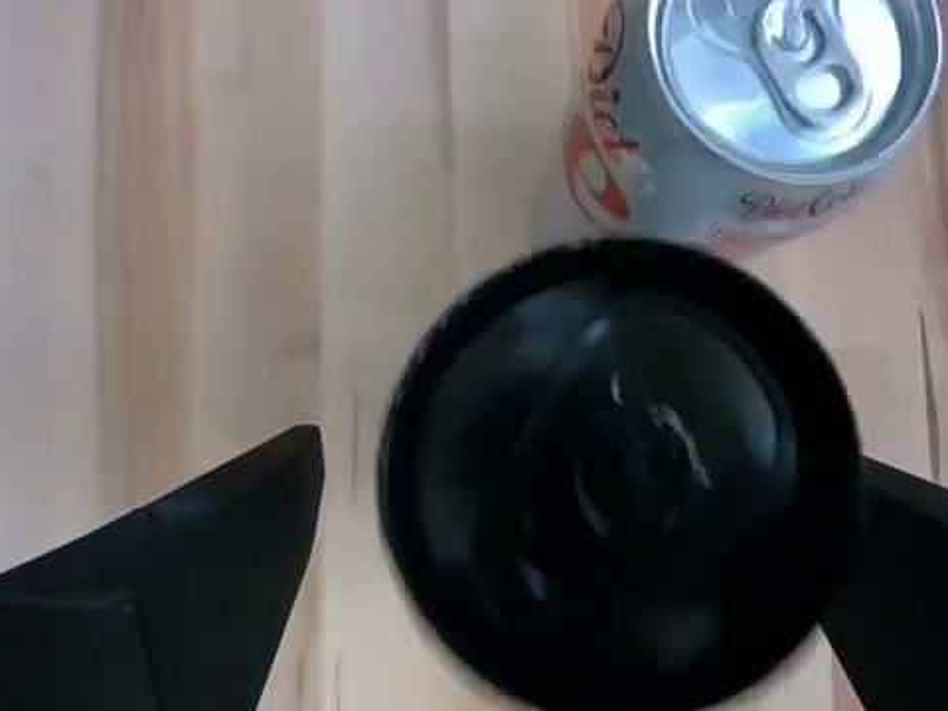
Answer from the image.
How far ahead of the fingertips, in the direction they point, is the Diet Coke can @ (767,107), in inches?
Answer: 0.9 inches.
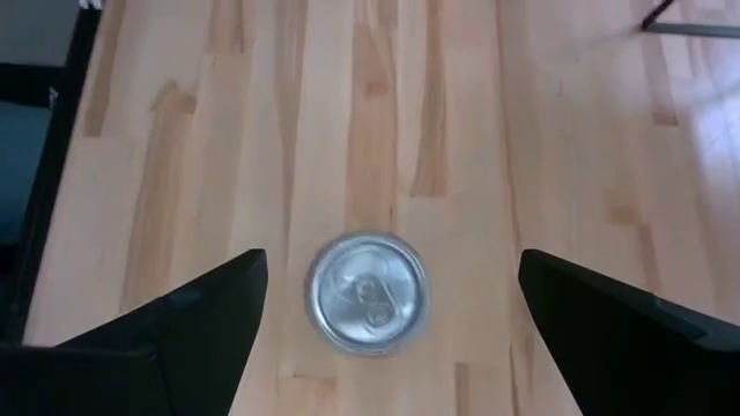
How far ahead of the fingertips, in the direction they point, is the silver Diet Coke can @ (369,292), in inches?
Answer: 2.1 inches.
